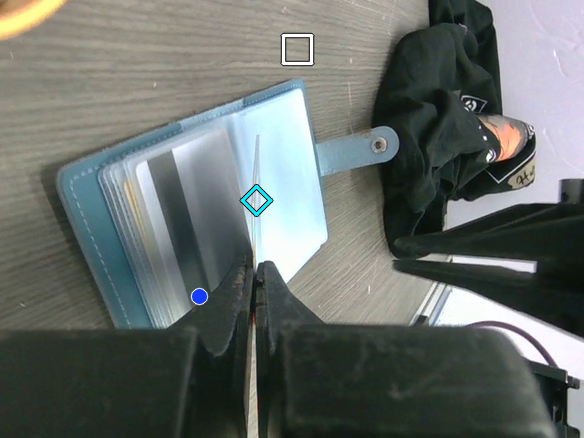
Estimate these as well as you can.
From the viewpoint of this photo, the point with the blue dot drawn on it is 153mm away.
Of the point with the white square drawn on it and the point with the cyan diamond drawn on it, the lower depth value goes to the point with the cyan diamond drawn on it.
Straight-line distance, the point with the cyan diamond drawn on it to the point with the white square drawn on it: 102mm.
